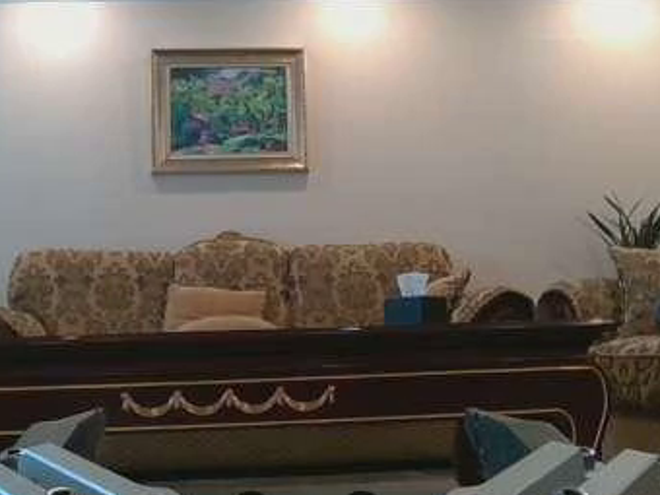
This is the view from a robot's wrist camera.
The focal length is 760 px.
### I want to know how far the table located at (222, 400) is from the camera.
5.3 ft.

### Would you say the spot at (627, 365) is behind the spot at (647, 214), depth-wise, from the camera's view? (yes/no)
No.

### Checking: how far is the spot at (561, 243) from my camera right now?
13.5 ft.

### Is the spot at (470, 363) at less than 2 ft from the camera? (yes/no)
No.

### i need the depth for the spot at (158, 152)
12.6 ft.

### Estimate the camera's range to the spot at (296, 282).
11.7 ft.

